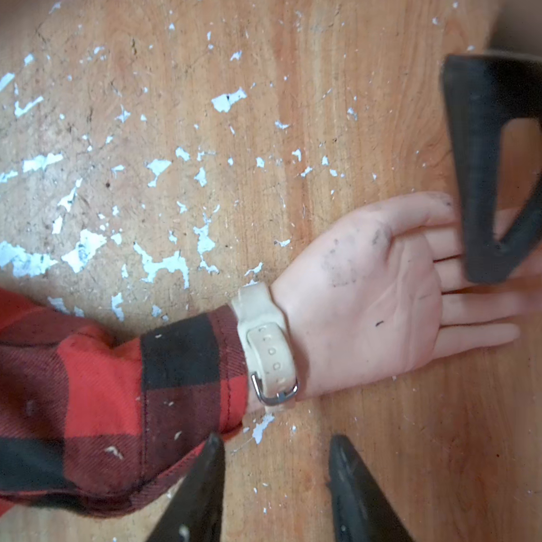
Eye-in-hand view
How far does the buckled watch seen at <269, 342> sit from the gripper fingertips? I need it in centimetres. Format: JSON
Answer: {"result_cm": 4.9}
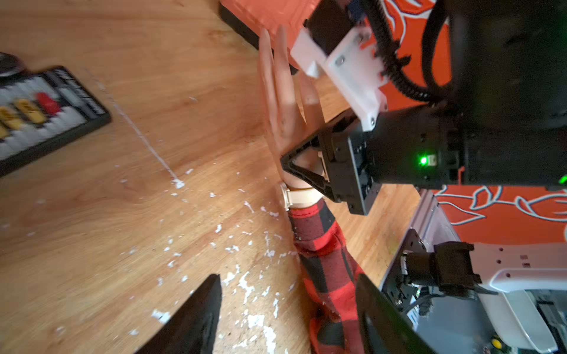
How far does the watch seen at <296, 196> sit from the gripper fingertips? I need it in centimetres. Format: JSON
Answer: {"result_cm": 15.6}
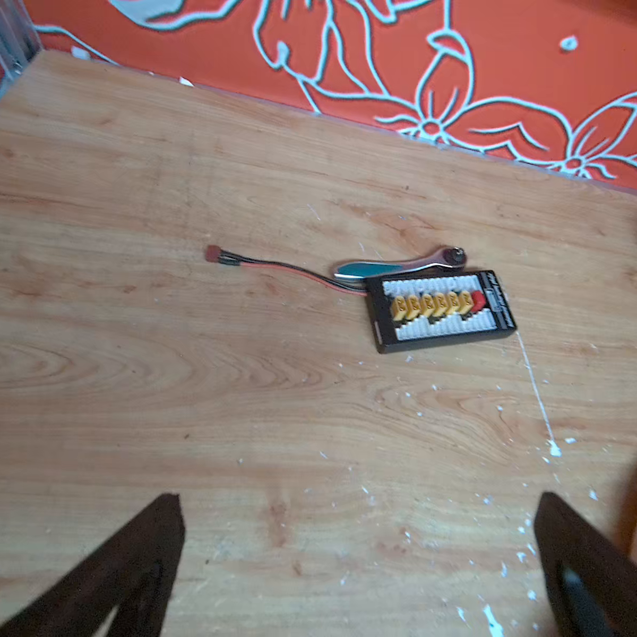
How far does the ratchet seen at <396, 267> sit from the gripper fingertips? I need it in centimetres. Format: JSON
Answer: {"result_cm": 28.5}
